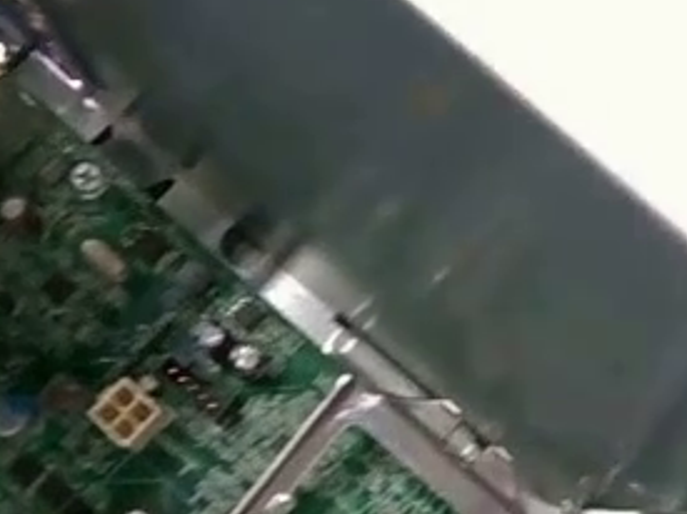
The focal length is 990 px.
Q: Can you see whether the spot at 483,86 or the spot at 488,283 is farther from the camera?
A: Given the spot at 483,86 and the spot at 488,283, the farther one from the lens is the spot at 488,283.
Q: which one is more distant the spot at 680,410 or the spot at 171,400
A: In terms of distance to the camera, between the spot at 680,410 and the spot at 171,400 the larger belongs to the spot at 171,400.
Q: How far does the spot at 303,108 lie from the point of view of this shot?
A: In camera coordinates, the spot at 303,108 has a depth of 10.8 centimeters.
Q: By how much does the camera's distance to the spot at 223,380 exceed its distance to the spot at 233,101?
A: The spot at 223,380 is more remote from the camera than the spot at 233,101 by 7.2 centimeters.
Q: What distance is there between the spot at 171,400 and the spot at 483,86?
A: The distance separating the spot at 171,400 and the spot at 483,86 is roughly 14.5 centimeters.
Q: Quick check: how far is the spot at 303,108 from the spot at 680,410?
A: The distance separating the spot at 303,108 and the spot at 680,410 is roughly 5.0 centimeters.
Q: Calculate the distance from the spot at 233,101 to the spot at 488,283.
A: The segment joining the spot at 233,101 and the spot at 488,283 has a length of 4.4 centimeters.
